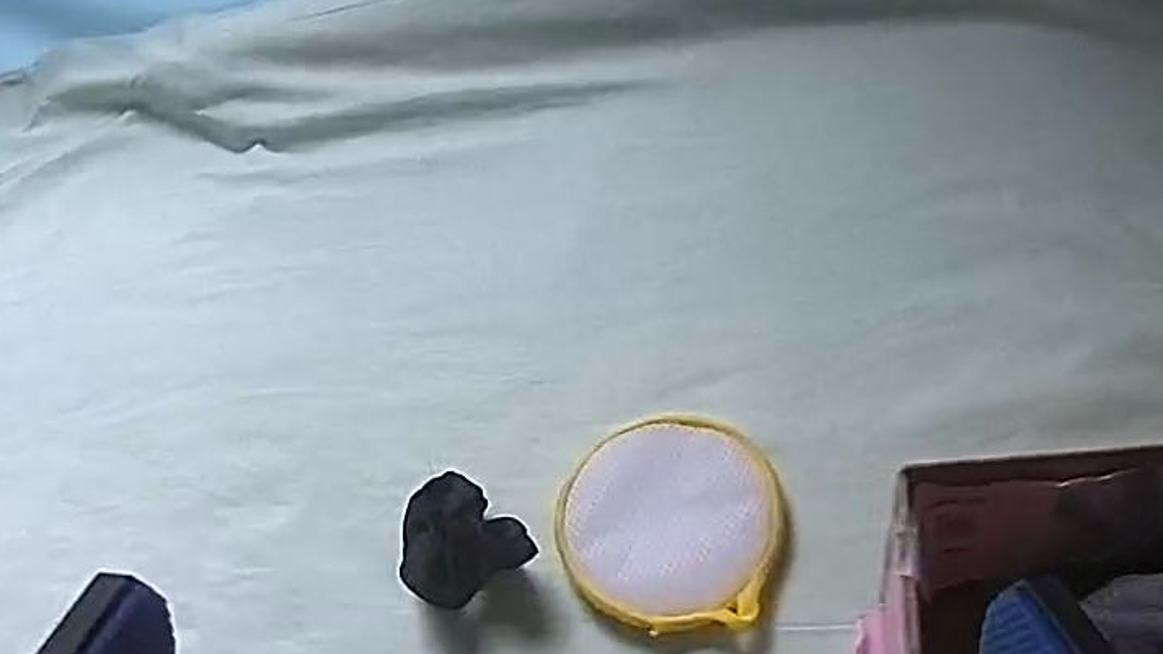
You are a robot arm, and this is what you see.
Do you have the pale green bed sheet in sight? (Y/N)
=> Y
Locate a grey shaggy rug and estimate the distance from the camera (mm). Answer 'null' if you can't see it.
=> null
will need to grip the crumpled black sock, how wide is it
Reply in plain English. Answer 'null' if you can't see it.
=> A gripper closing on the crumpled black sock needs an opening of about 46 mm.
